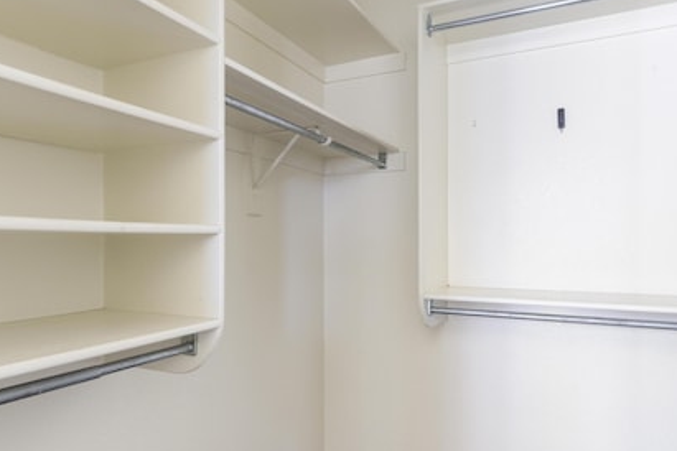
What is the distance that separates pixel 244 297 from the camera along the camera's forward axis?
1.79 m

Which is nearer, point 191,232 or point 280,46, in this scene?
point 191,232

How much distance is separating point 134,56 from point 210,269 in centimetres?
58

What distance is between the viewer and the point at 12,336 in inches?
35.7

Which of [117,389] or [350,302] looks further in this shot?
[350,302]

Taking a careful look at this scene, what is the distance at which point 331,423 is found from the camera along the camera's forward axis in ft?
7.65

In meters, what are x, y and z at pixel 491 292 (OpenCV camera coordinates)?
(0.63, 0.28, 1.92)

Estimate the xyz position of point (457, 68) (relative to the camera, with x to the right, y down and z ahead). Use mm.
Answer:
(526, -693, 2143)

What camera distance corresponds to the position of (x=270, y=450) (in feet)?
6.33

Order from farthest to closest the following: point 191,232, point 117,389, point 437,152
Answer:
point 437,152 > point 117,389 > point 191,232

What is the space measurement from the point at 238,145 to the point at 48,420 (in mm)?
1074

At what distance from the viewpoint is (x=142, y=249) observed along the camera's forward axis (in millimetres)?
1217

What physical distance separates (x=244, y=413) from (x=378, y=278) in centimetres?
87

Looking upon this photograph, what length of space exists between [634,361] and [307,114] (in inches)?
61.0

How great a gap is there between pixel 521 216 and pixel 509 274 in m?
0.25

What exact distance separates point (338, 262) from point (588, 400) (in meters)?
1.23

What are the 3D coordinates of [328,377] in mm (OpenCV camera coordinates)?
(-52, 787, 2354)

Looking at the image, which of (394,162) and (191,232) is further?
(394,162)

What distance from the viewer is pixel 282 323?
2.03 meters

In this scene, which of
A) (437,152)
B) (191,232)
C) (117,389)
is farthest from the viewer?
(437,152)

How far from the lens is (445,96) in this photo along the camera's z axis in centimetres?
213

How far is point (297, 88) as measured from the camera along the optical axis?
2130 mm

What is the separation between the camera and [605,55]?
74.4 inches
